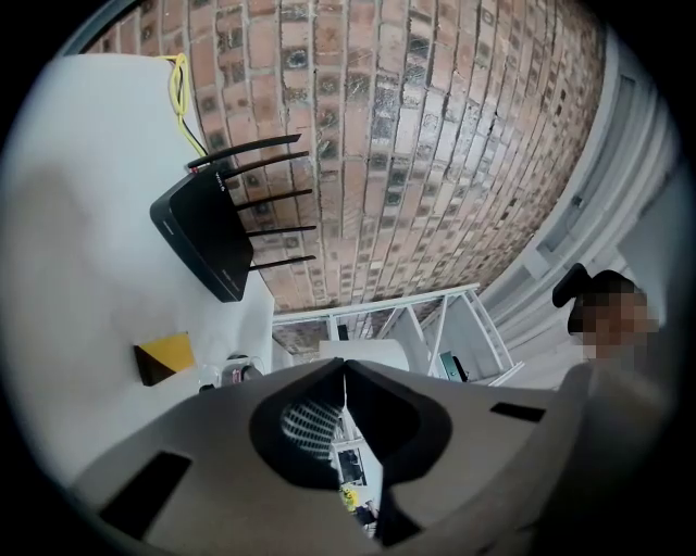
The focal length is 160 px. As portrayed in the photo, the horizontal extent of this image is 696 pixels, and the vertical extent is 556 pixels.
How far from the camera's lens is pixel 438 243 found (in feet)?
2.431

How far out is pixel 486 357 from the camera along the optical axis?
0.869m

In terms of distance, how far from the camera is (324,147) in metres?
0.362

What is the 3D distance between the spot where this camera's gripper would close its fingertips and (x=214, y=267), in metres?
0.333

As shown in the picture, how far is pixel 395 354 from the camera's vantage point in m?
0.361

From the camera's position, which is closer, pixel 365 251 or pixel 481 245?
pixel 365 251

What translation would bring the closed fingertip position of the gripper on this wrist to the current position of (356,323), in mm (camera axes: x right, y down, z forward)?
(77, 345, 1202)

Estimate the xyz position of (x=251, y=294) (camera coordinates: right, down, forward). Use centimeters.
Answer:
(-35.0, 7.6, 56.4)

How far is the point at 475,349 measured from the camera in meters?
0.978

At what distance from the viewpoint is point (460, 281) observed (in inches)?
44.48

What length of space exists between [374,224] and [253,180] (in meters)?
0.420

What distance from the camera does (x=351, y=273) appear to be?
789 millimetres

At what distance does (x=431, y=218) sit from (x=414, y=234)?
9.3 cm

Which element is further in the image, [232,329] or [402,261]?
[402,261]

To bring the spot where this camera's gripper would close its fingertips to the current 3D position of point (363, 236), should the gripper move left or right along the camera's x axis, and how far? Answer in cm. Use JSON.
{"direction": "right", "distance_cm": 6.2}

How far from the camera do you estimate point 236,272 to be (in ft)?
1.238

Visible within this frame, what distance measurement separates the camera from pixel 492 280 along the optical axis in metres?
1.285

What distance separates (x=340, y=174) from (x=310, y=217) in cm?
17.0

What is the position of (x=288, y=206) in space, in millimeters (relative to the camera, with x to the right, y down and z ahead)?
(-176, -210, 474)

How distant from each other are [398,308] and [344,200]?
88.7cm

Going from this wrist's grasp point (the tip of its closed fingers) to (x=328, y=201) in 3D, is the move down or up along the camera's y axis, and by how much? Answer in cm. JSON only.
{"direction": "up", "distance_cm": 28.2}

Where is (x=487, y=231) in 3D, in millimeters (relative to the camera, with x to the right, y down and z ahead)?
(789, -237, 734)

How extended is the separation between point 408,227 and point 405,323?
0.735 metres

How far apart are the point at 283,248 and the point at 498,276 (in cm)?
182.3

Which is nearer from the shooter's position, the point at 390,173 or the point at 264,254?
the point at 390,173

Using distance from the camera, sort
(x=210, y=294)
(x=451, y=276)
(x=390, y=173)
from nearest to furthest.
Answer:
(x=210, y=294)
(x=390, y=173)
(x=451, y=276)

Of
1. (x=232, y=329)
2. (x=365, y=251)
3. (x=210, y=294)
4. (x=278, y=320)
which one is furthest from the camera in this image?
(x=278, y=320)
